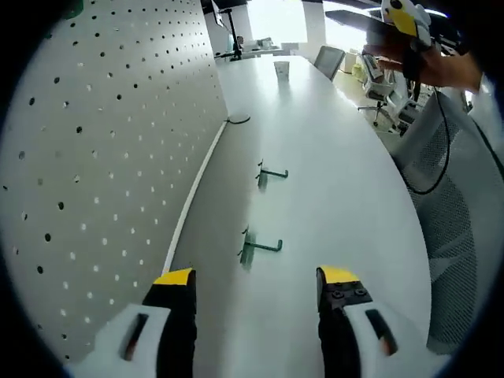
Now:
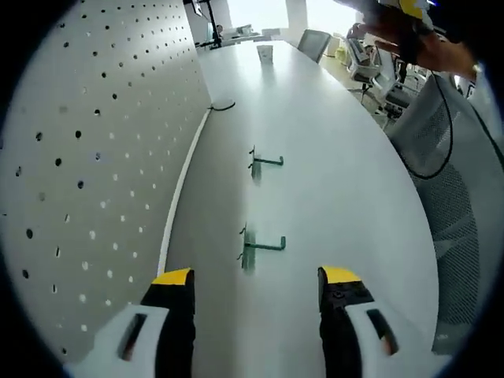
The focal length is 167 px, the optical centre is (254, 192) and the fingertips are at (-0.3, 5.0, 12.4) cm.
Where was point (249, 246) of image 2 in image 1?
[249, 244]
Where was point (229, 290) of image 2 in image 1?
[227, 282]
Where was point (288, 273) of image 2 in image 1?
[283, 272]
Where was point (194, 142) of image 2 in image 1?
[209, 153]
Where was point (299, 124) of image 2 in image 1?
[308, 140]
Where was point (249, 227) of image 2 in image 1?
[251, 229]
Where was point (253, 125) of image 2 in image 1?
[265, 139]
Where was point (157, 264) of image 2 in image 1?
[163, 266]
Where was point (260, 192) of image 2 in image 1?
[264, 200]
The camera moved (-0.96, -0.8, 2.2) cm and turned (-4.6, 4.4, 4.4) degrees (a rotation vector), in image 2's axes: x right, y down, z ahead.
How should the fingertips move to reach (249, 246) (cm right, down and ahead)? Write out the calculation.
Match in image 1: (249, 244)
Lens distortion: too large to triangulate
Depth ≈ 16.2 cm
Right of the camera ≈ -0.5 cm
Down from the camera ≈ 5.4 cm
From the fingertips = (right, down, depth) - fingertips = (-0.5, 5.4, 16.2) - (-0.3, 5.0, 12.4) = (-0.2, 0.4, 3.8) cm
Would the fingertips close on that exact spot? no
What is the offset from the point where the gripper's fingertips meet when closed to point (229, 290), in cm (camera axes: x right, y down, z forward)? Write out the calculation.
Match in image 1: (227, 282)
Lens distortion: too large to triangulate
Depth ≈ 14.1 cm
Right of the camera ≈ -2.4 cm
Down from the camera ≈ 9.5 cm
From the fingertips = (right, down, depth) - fingertips = (-2.4, 9.5, 14.1) - (-0.3, 5.0, 12.4) = (-2.1, 4.5, 1.7) cm
Would the fingertips close on that exact spot? no
